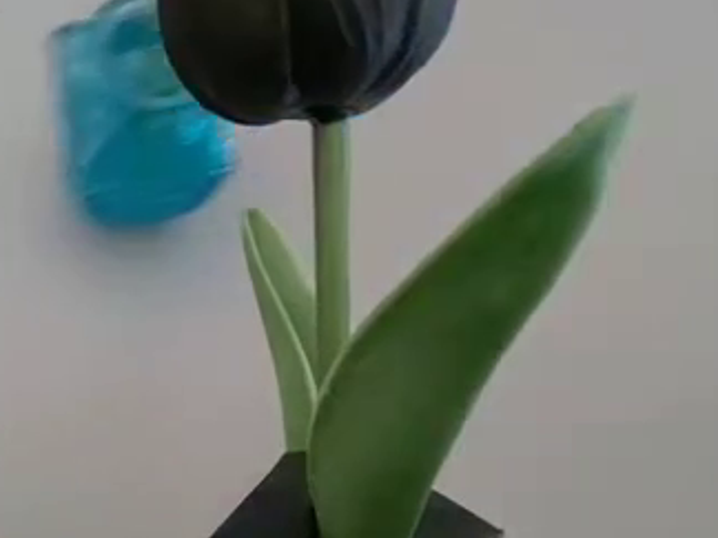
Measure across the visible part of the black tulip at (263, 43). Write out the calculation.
Physical size ≈ 3.4 cm
Opposite edges: (165, 43), (439, 43)
Size in the image = 439 - 165 = 274 px
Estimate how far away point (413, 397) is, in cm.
7.5
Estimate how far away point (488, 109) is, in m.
0.43
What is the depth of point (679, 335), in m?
0.44
